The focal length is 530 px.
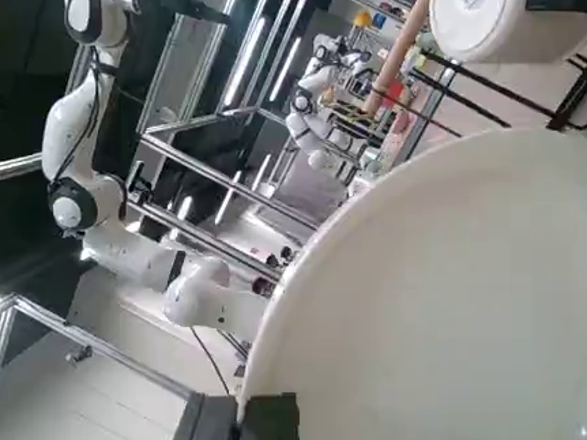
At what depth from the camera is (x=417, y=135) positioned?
2.22 meters

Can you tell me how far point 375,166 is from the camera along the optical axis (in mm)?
3136

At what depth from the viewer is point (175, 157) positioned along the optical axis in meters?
2.51

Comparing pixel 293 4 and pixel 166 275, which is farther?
pixel 293 4

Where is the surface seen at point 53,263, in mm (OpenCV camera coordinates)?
(-2552, 464, 5491)

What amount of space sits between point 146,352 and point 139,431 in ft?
3.07

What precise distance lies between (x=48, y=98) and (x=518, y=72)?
162.35 inches

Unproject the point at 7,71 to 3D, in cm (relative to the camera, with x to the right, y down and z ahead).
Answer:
(-196.1, -101.7, 360.0)

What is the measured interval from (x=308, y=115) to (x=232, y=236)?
164.12 inches

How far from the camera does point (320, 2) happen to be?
19.961 feet

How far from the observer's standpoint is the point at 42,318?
2.08m

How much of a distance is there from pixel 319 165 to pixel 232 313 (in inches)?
75.65

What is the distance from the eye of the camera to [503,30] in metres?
0.36

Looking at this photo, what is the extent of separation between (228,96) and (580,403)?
18.823 feet

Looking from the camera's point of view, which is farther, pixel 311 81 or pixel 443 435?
pixel 311 81

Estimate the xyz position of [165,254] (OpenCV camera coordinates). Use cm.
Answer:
(-29.7, 8.0, 120.9)

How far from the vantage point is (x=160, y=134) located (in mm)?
2804

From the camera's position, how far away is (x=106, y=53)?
3.818 ft

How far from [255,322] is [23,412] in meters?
4.87

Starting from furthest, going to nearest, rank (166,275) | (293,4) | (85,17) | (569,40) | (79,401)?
(293,4), (79,401), (166,275), (85,17), (569,40)

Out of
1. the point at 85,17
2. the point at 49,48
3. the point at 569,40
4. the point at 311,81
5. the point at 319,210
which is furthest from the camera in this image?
the point at 319,210

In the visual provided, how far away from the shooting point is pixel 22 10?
3.52 metres

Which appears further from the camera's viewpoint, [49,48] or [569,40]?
[49,48]
